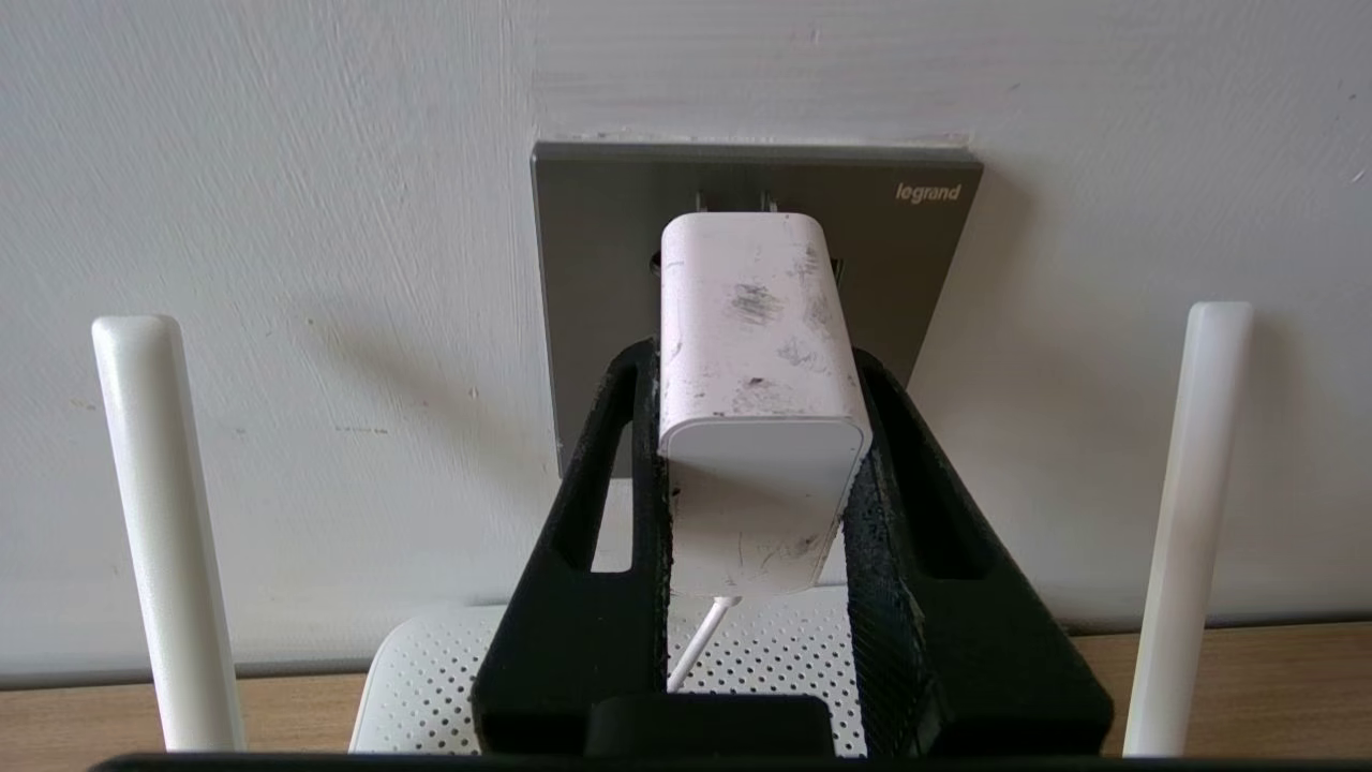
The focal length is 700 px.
If you faced the camera, which of your ears, right or left, would be farther from the dark grey wall socket?
A. left
B. right
Answer:
B.
Sliding the dark grey wall socket straight sideways out of the frame, which way is the longer trip, right or left?
A. right
B. left
Answer:
B.
